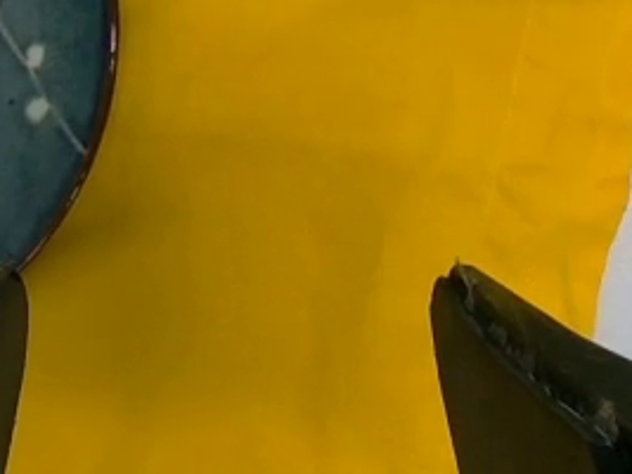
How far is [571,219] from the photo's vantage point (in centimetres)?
30.5

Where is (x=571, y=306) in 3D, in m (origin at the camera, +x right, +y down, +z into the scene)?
(0.082, 0.022, 0.312)

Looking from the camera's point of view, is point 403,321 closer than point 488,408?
No

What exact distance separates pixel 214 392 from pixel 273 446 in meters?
0.027

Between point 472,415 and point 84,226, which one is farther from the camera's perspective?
point 84,226

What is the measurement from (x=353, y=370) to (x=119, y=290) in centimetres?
8.1

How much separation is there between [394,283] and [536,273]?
0.150 feet

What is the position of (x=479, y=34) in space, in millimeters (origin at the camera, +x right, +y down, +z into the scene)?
(51, -64, 293)

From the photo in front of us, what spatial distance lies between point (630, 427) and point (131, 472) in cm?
25.4

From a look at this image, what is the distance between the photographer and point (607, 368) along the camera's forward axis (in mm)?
102

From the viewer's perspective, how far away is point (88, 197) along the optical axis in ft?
0.978

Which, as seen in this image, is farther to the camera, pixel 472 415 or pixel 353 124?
pixel 353 124

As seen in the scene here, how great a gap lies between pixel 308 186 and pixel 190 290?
0.051 meters

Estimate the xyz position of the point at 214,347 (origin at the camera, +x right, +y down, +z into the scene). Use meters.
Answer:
(-0.034, 0.036, 0.308)

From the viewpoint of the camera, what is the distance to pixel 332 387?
0.312 meters

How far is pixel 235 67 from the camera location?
29.2 cm

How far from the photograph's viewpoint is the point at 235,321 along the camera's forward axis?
30.7 centimetres

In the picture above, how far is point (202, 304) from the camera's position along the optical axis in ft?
1.004

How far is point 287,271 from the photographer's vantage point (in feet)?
0.999

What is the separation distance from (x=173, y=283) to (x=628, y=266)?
0.147 meters

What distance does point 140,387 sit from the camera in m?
0.310
